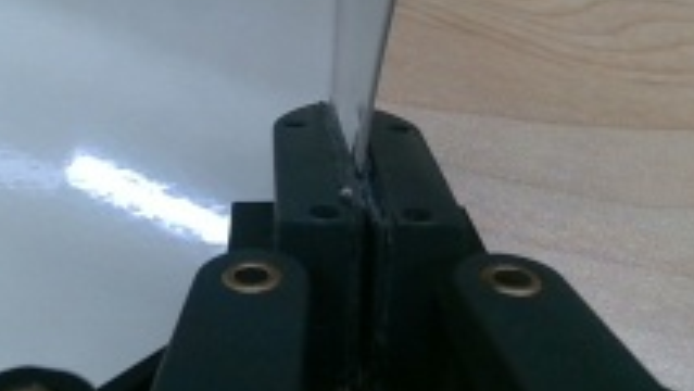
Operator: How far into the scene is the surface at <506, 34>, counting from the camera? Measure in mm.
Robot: 145
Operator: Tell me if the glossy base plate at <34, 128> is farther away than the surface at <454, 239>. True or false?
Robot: true
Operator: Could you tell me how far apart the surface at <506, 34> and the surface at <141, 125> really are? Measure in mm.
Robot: 75
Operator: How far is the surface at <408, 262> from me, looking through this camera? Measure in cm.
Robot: 7.6
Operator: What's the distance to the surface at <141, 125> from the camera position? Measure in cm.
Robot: 12.4
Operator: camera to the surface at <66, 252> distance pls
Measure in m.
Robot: 0.112
